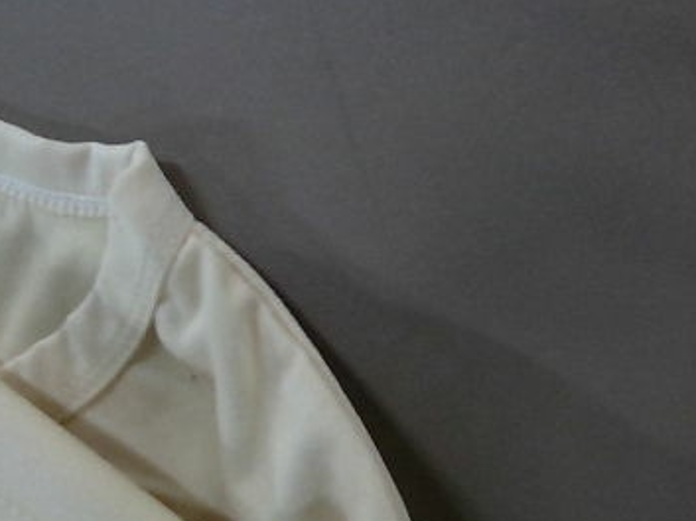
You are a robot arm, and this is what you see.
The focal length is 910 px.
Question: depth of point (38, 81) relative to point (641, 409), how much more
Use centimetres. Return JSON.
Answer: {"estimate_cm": 3.6}

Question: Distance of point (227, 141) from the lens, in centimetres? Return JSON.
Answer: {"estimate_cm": 19.1}

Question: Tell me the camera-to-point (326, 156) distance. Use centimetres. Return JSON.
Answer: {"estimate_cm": 18.5}

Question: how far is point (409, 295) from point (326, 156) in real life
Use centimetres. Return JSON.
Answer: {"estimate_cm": 3.3}

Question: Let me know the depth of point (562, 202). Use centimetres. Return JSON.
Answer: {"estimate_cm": 17.1}

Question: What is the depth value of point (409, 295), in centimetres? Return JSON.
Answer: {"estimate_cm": 18.1}

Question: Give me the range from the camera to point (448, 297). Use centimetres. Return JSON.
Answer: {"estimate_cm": 17.9}

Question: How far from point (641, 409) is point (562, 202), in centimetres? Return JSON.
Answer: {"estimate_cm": 4.0}

